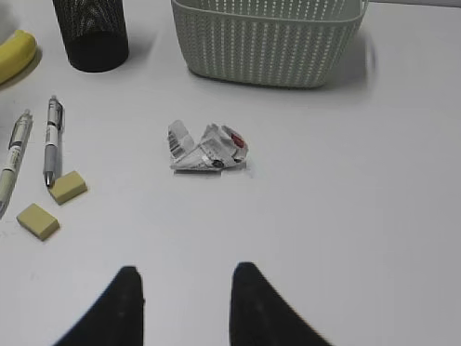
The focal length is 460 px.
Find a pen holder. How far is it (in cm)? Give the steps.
Pixel: (91, 23)
Opposite edges: (62, 38), (125, 29)
Size in pixels = sqrt((125 - 62)**2 + (38 - 29)**2) = 64 px
Physical size ~ 7.2 cm
Distance = focal length * physical size / size in pixels = 460 * 7.2 / 64 = 51.8 cm
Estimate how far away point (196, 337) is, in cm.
33.8
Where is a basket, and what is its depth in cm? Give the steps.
Pixel: (264, 42)
Opposite edges: (179, 43), (348, 43)
Size in pixels = 348 - 179 = 169 px
Physical size ~ 17.5 cm
Distance = focal length * physical size / size in pixels = 460 * 17.5 / 169 = 47.6 cm
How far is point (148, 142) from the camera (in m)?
0.463
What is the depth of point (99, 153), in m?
0.456
